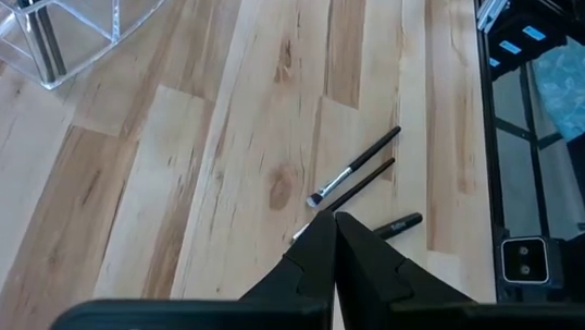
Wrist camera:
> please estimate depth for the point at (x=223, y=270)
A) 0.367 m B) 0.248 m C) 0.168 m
B) 0.248 m
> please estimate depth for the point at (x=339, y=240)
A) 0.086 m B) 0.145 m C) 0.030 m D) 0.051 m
A) 0.086 m
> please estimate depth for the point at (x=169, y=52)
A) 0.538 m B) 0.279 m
B) 0.279 m
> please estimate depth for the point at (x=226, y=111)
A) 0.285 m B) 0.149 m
A) 0.285 m
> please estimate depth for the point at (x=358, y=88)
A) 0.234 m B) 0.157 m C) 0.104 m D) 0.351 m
D) 0.351 m
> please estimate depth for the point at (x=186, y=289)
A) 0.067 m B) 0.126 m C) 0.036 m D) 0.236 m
D) 0.236 m
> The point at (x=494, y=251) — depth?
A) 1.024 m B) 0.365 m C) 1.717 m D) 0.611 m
B) 0.365 m
